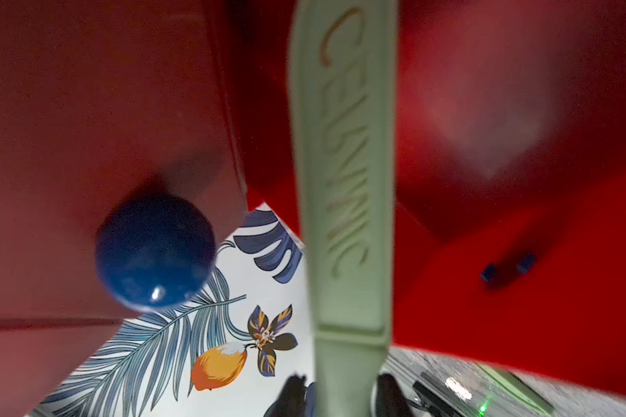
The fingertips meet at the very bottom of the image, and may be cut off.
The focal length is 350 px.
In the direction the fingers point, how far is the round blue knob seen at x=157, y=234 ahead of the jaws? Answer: 1.2 cm
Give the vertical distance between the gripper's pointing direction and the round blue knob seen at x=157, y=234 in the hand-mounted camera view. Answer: 4.1 cm up
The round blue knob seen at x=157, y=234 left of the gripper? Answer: yep
